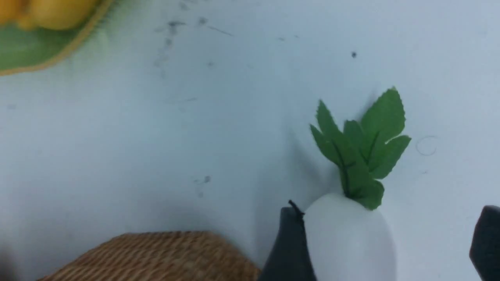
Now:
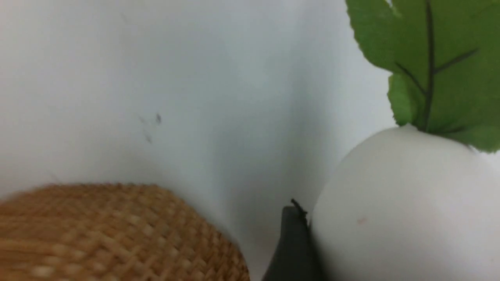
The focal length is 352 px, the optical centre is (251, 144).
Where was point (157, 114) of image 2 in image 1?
[207, 176]
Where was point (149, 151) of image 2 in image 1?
[202, 204]
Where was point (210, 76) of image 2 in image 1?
[246, 141]
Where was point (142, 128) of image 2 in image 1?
[195, 186]
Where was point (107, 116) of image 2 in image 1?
[167, 178]
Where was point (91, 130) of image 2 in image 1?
[155, 189]
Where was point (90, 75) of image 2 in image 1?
[151, 145]
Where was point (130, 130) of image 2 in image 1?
[186, 187]
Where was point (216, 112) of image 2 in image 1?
[254, 170]
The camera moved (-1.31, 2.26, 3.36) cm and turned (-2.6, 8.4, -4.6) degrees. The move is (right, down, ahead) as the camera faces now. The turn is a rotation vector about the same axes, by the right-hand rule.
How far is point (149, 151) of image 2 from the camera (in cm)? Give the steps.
Match in image 1: (202, 204)
Lens distortion: small
Corrected for the turn = (202, 204) rotated by (2.6, -8.4, 4.6) degrees = (144, 183)
Parallax in y = 183 − 151 = 32 px
Pixels from centre = 183 − 144 = 39 px
Depth = (focal length × move down − pixels from centre × move ahead) ÷ parallax = (352 × 2.26 − 39 × 3.36) ÷ 32 = (795.52 − 131.04) ÷ 32 = 664.48 ÷ 32 = 20.8 cm
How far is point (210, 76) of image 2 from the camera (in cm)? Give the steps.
Match in image 1: (246, 141)
Lens distortion: small
Corrected for the turn = (246, 141) rotated by (2.6, -8.4, 4.6) degrees = (195, 122)
Parallax in y = 122 − 76 = 46 px
Pixels from centre = 122 − 144 = -22 px
Depth = (focal length × move down − pixels from centre × move ahead) ÷ parallax = (352 × 2.26 − (-22) × 3.36) ÷ 46 = (795.52 − (-73.92)) ÷ 46 = 869.44 ÷ 46 = 18.9 cm
